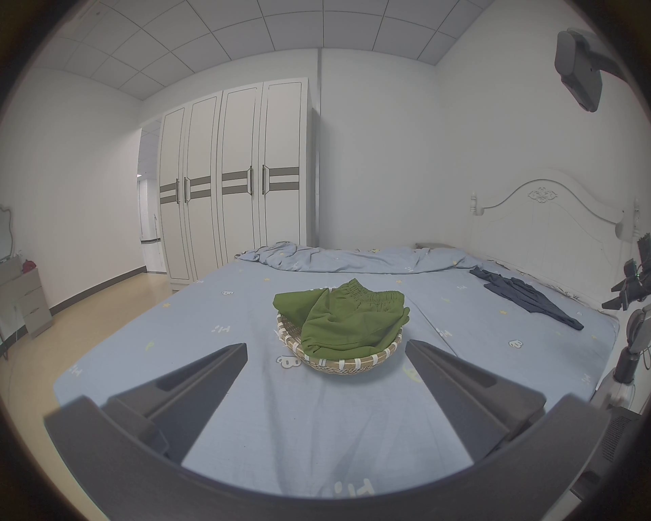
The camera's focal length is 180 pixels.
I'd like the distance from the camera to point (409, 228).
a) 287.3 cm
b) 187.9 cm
b) 187.9 cm
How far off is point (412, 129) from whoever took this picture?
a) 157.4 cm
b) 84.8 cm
a) 157.4 cm
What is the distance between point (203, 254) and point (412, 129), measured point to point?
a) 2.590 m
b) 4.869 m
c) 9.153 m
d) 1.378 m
a) 2.590 m
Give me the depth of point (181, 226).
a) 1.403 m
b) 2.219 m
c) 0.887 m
a) 1.403 m
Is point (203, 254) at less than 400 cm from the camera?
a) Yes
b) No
a) Yes
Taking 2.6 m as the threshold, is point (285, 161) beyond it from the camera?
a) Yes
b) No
b) No
